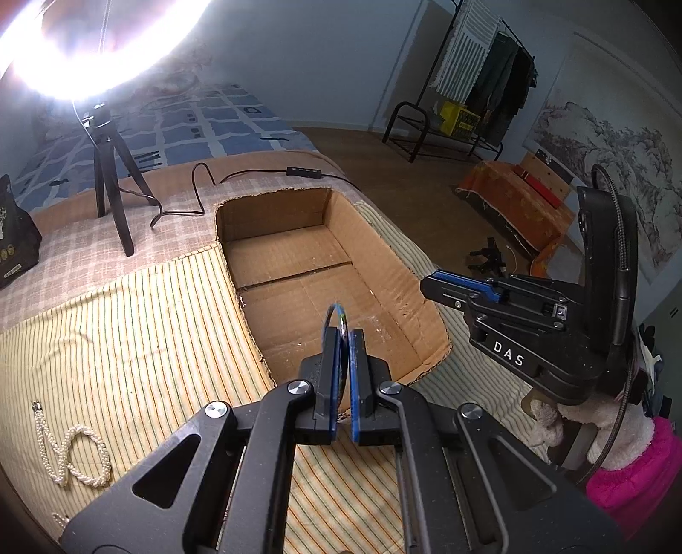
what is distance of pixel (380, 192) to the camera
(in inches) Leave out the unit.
49.2
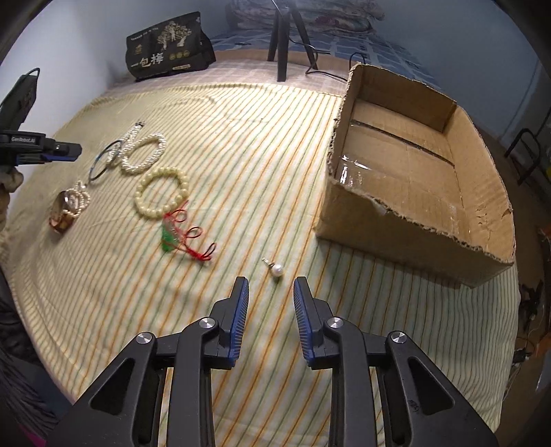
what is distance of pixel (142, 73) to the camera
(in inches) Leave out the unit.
13.9
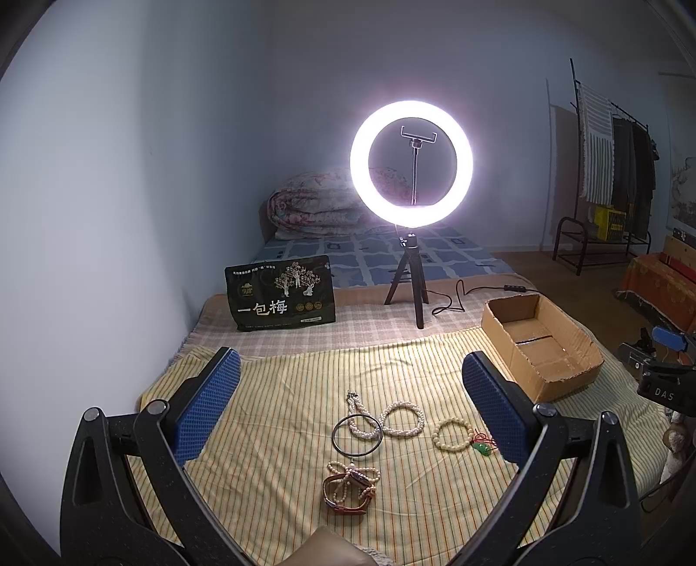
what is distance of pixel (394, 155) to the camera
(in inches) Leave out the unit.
64.4
